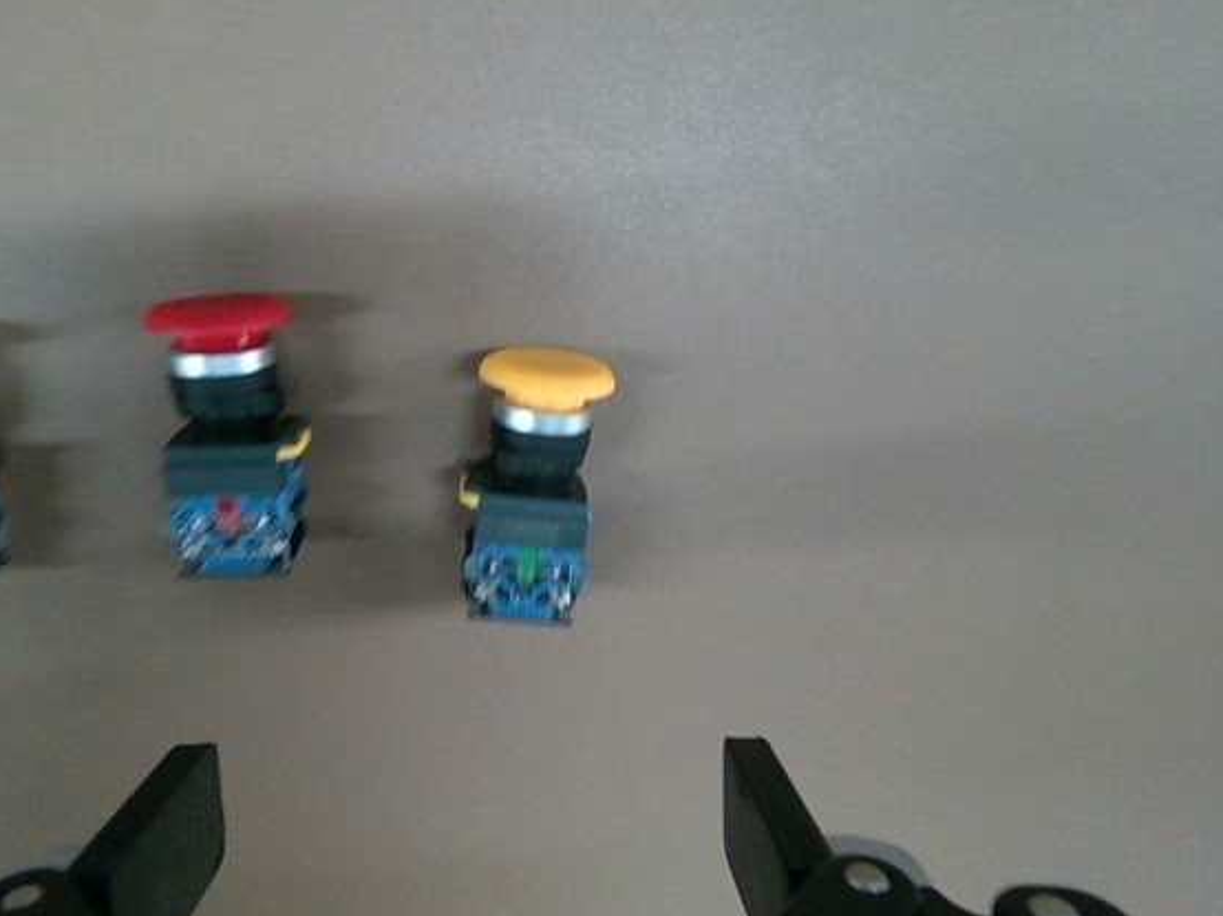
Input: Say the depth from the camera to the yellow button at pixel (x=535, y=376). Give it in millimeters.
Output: The camera is 238 mm from the yellow button at pixel (x=535, y=376).
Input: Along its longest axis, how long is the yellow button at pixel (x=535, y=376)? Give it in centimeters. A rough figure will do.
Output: It measures roughly 4 cm.
